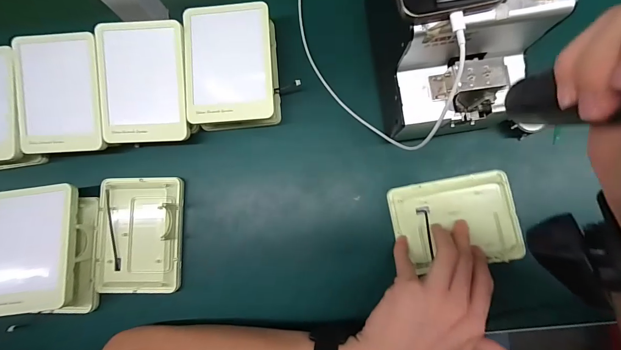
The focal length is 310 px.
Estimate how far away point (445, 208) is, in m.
0.337
